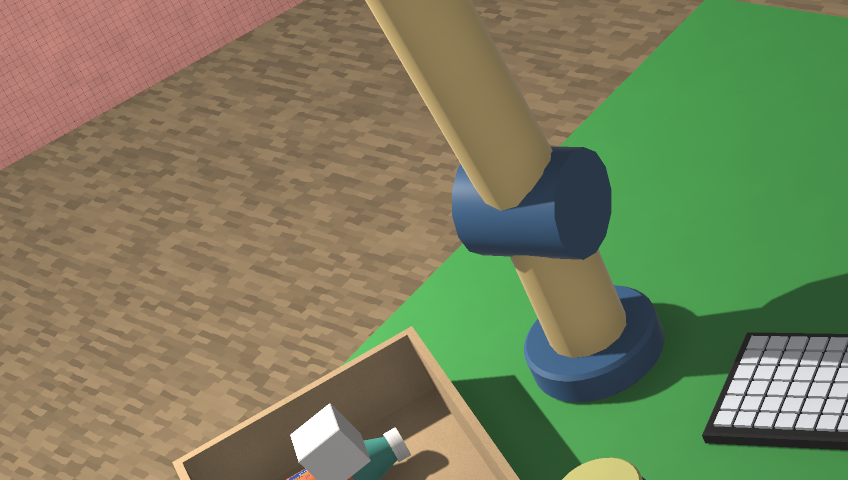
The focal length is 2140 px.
Q: Looking at this photo, is the spot at column 415, row 383 farther from the camera than the spot at column 302, row 229?
A: No
B: Yes
A: A
Q: How far is the spot at column 415, row 383 away from the spot at column 302, row 229?
A: 0.96 m
B: 0.44 m
C: 2.10 m
A: C
Q: I'd like to know the distance between the cube at column 330, row 446 and the spot at column 243, row 426.
A: 0.14 m
B: 0.08 m
C: 0.04 m
A: A
Q: Say the depth of the spot at column 474, row 165.
A: 1.84 m
B: 7.36 m
C: 14.73 m
D: 3.68 m
A: A
Q: Tell me the distance between the spot at column 777, row 309 and the spot at column 597, row 349.
A: 0.09 m
B: 0.17 m
A: B
